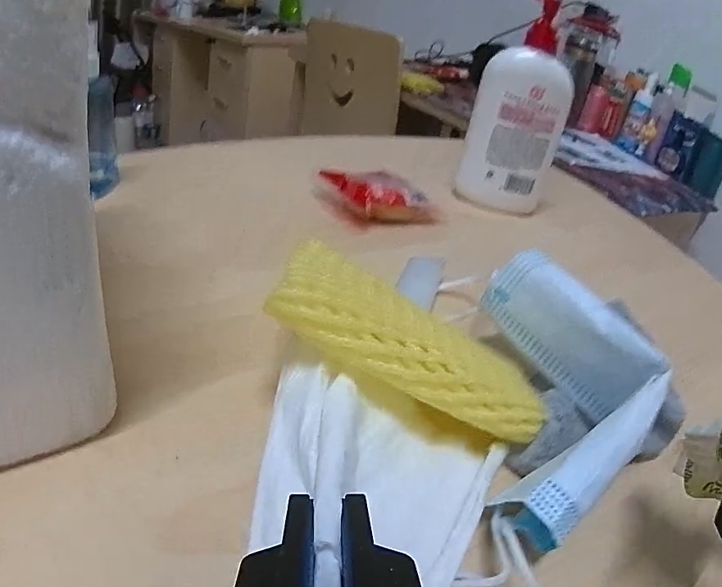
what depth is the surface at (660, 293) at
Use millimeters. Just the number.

383

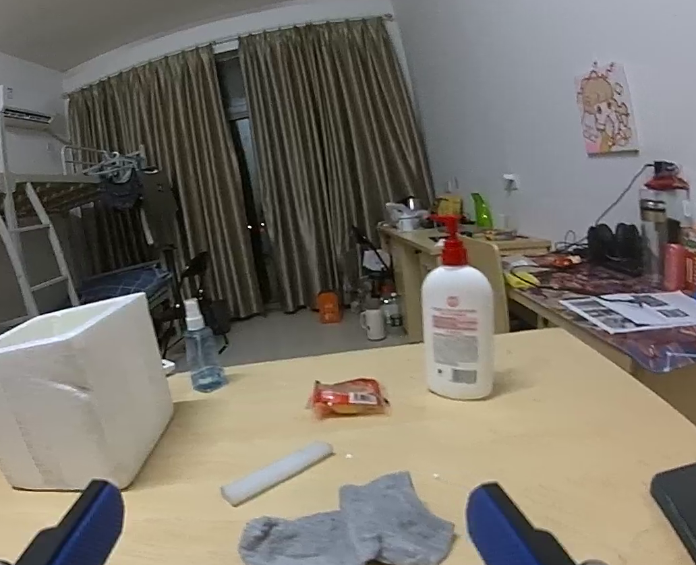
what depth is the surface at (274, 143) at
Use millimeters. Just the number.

3527

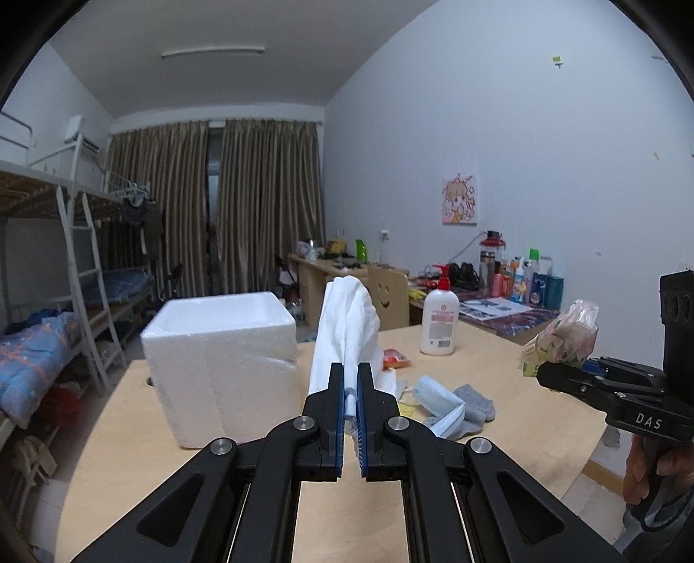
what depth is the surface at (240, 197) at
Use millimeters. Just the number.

3170

